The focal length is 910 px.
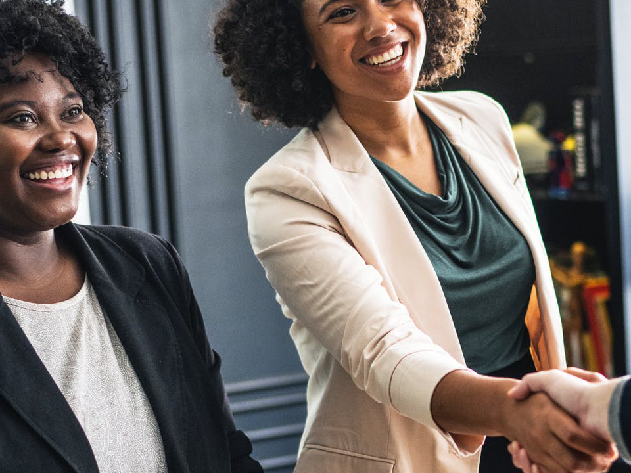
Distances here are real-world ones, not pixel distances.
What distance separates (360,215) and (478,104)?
0.44 meters

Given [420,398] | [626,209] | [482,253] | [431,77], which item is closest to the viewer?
[420,398]

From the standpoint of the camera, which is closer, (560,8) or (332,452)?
(332,452)

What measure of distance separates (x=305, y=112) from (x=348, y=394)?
532 millimetres

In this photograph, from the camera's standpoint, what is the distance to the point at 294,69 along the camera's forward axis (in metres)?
1.70

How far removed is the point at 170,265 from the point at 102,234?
0.43 ft

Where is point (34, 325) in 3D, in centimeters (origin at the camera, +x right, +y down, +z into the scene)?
(-43, 14, 143)

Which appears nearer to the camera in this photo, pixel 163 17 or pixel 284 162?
pixel 284 162

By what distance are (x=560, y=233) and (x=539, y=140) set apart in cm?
36

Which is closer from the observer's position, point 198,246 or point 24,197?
point 24,197

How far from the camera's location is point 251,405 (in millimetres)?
2932

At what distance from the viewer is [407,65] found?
5.31 ft

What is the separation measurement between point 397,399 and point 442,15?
0.84 m

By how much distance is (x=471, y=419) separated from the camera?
1.36 meters

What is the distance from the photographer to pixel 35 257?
4.90ft

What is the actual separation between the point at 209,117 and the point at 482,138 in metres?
1.31

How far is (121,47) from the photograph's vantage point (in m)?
2.76

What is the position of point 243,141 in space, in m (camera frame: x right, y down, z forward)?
(-0.23, -0.30, 2.91)

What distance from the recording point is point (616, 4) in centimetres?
263

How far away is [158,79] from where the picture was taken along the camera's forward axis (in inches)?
111

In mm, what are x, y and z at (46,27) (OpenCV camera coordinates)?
(-433, -337, 1490)

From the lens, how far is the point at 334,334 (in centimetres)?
146

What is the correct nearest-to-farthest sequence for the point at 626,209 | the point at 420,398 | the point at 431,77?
1. the point at 420,398
2. the point at 431,77
3. the point at 626,209
